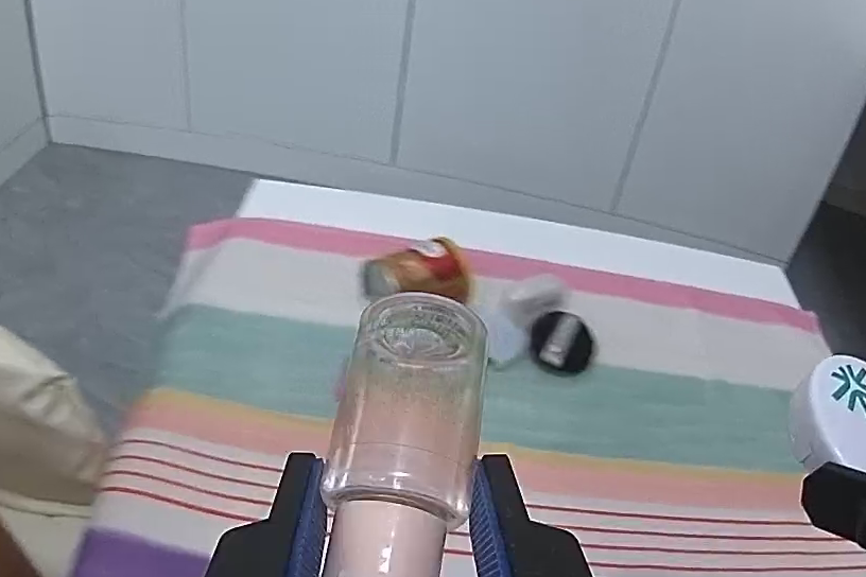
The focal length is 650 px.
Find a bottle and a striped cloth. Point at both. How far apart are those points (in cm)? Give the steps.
Bottle: at (404, 434), depth ≈ 11.5 cm
Striped cloth: at (658, 457), depth ≈ 40.9 cm
Offset in the image plane ≈ 19.6 cm
Depth offset = 40.9 - 11.5 = 29.4 cm
Distance = sqrt(offset in the image plane^2 + depth offset^2) = sqrt(19.6^2 + 29.4^2) = 35.3 cm
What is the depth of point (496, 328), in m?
0.466
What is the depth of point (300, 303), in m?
0.482
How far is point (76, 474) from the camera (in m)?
0.368
